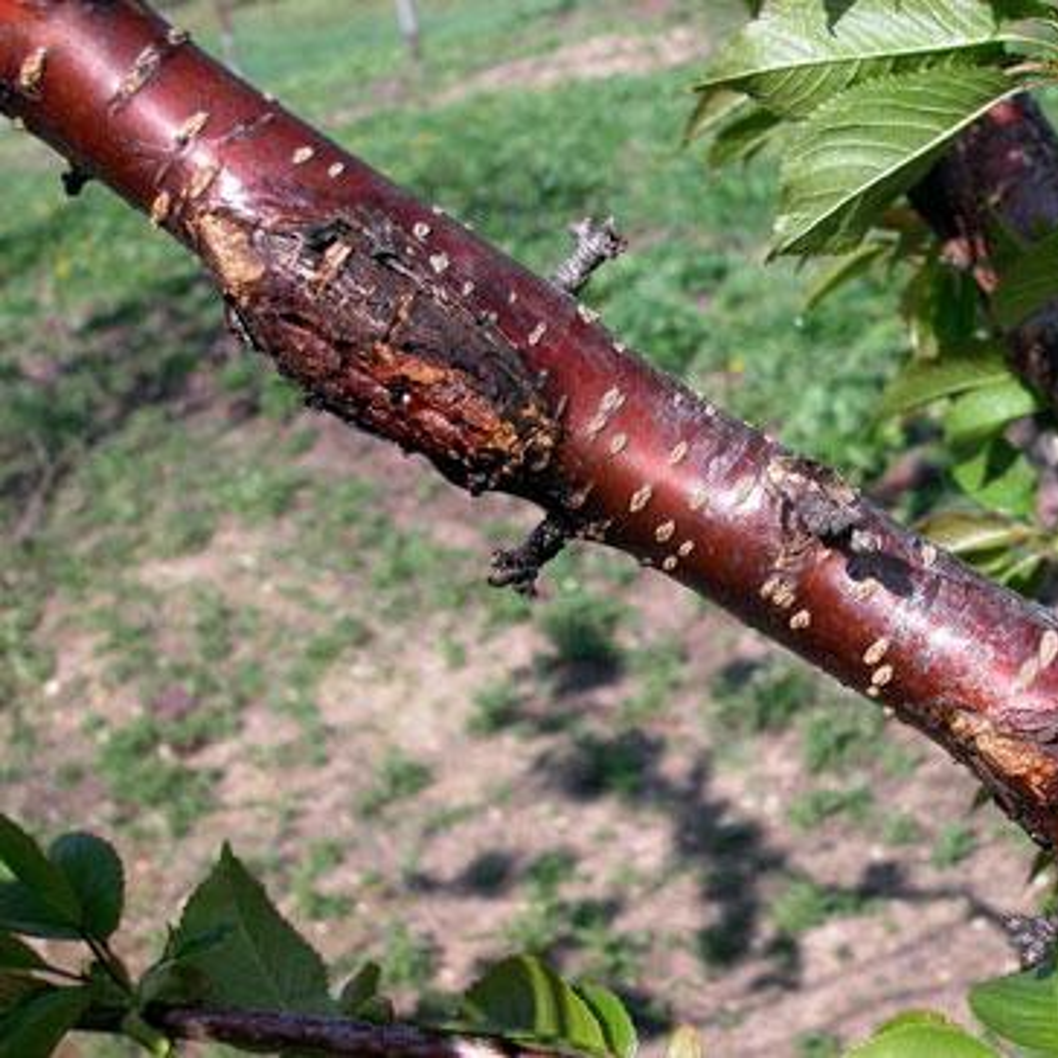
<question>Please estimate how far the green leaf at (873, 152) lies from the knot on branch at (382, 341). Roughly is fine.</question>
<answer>13 centimeters</answer>
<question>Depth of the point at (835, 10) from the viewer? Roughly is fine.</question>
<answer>58 centimeters</answer>
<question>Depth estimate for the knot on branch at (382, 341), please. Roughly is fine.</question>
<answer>50 centimeters</answer>
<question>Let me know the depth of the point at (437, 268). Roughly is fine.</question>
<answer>51 centimeters</answer>
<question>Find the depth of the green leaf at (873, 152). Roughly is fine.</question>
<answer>58 centimeters</answer>
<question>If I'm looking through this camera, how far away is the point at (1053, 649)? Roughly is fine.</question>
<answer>54 centimeters</answer>
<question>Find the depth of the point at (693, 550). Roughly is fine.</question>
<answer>54 centimeters</answer>
